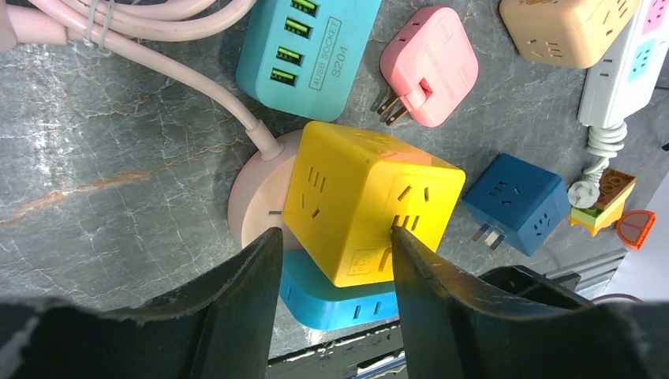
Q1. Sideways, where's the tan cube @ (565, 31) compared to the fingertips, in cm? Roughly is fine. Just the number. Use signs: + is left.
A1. -14

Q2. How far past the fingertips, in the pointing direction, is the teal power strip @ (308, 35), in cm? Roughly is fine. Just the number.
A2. 7

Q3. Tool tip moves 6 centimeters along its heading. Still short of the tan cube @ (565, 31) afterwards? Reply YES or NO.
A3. YES.

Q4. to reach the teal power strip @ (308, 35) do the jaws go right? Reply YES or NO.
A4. NO.

